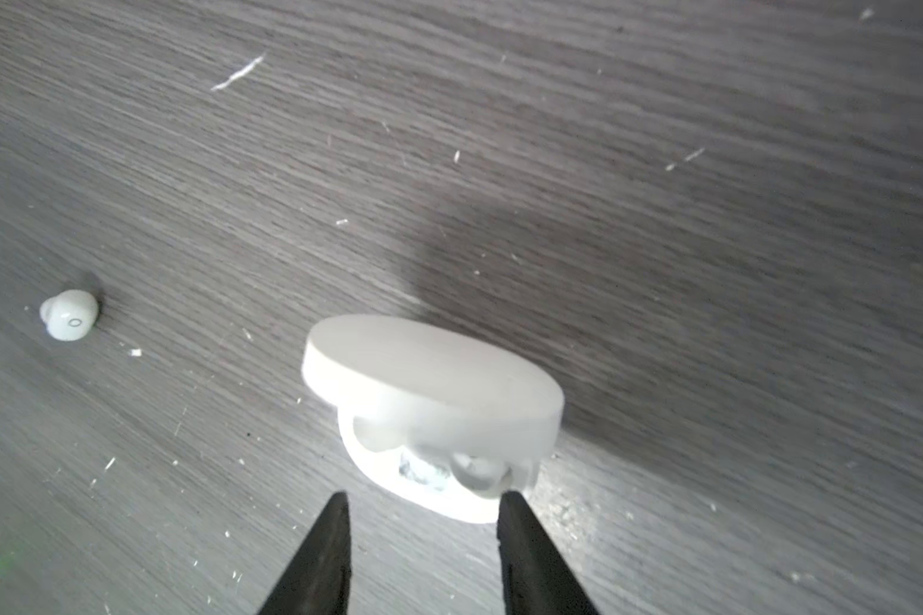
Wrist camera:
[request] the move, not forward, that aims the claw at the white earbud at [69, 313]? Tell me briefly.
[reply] Jog 14.5 centimeters left and 0.4 centimeters up.
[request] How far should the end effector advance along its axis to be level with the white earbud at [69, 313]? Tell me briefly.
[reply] Estimated 8.1 centimeters.
